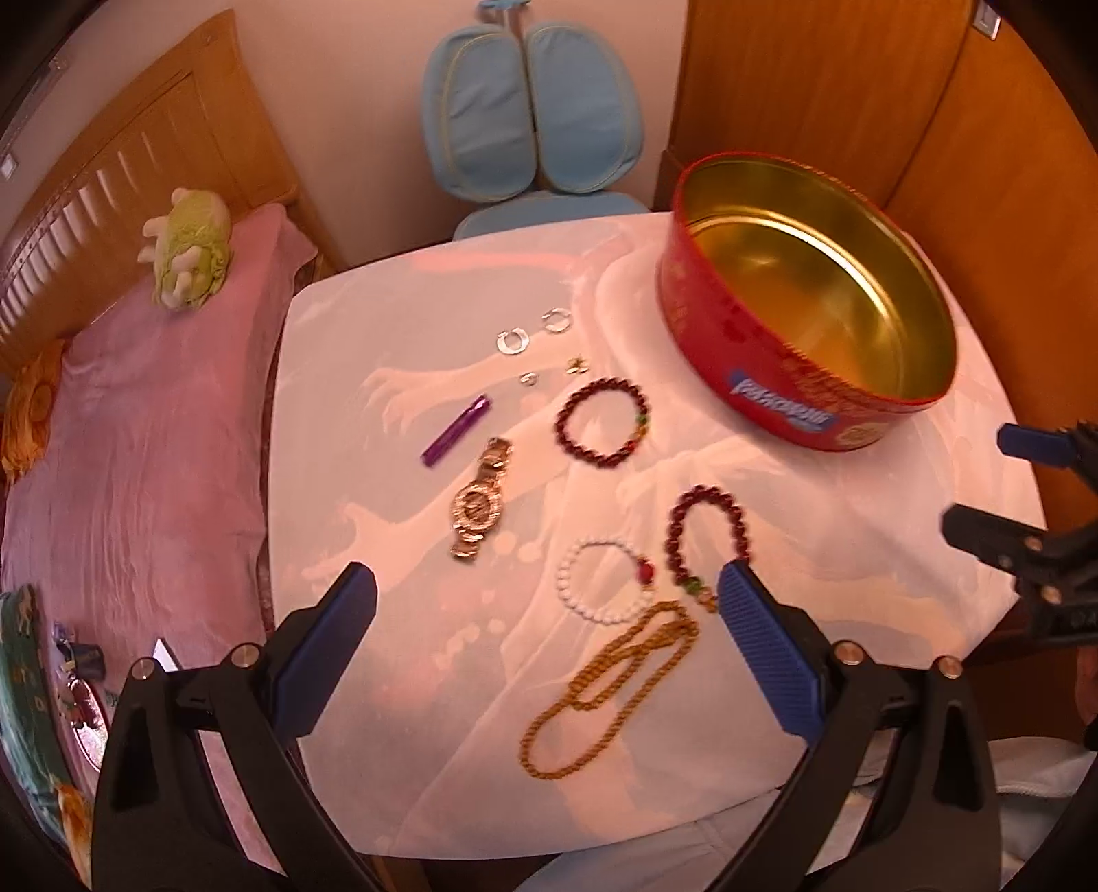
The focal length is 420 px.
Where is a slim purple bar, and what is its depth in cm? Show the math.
Position in the image: (482, 404)
Edges: (424, 464), (488, 397)
Apparent span = √((488 − 424)² + (464 − 397)²) = 93 px
Physical span ≈ 6.3 cm
Depth = focal length × physical span ÷ apparent span = 420 × 6.3 ÷ 93 = 28.5 cm
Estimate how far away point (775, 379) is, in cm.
22.8
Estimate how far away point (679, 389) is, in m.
0.288
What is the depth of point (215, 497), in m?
0.513
